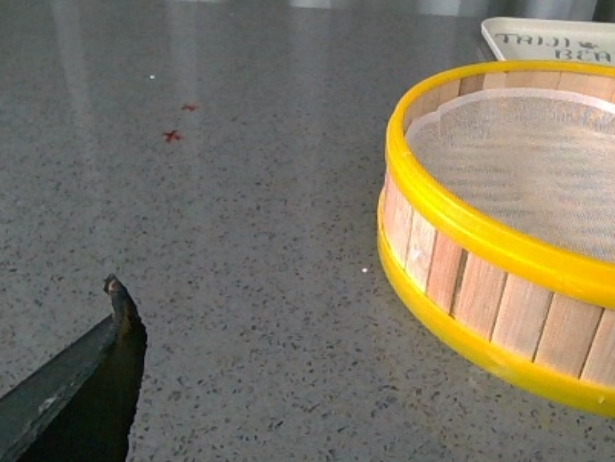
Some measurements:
> How far off is the surface at (51, 263) from whoever took this picture? Tell me briefly.
Its depth is about 30.6 cm.
> By how much does the camera's distance to the surface at (72, 201) exceed its distance to the surface at (292, 366)? Tell me briefly.
Approximately 9.9 cm.
> Range to the surface at (298, 347)? Tell me briefly.
Depth: 26.0 cm.
> Please determine whether the surface at (223, 244) is closer to the camera than the surface at (171, 422).
No
> Please report the distance between the lens and the surface at (20, 22). Tell me briefly.
Roughly 64.4 cm from the viewpoint.
> Between the surface at (51, 263) and the surface at (72, 201), how far is it? Tell me briefly.
Roughly 5.6 cm.
